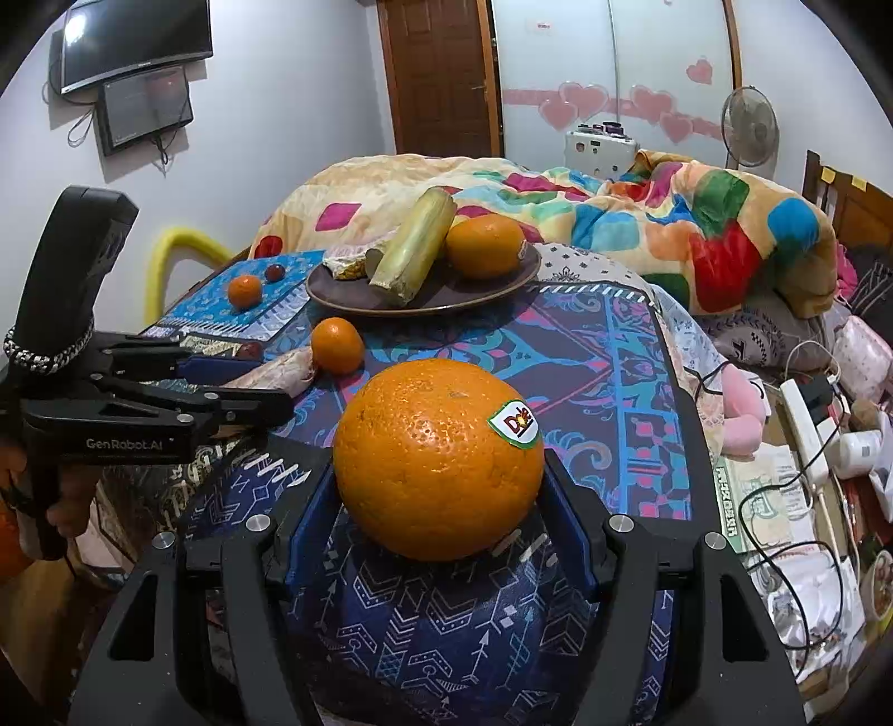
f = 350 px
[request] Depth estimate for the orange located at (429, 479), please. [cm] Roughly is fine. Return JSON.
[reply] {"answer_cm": 8}
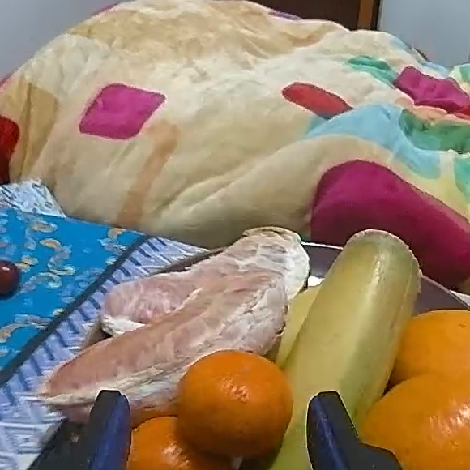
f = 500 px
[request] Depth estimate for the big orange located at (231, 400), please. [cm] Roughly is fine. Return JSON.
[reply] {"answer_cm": 14}
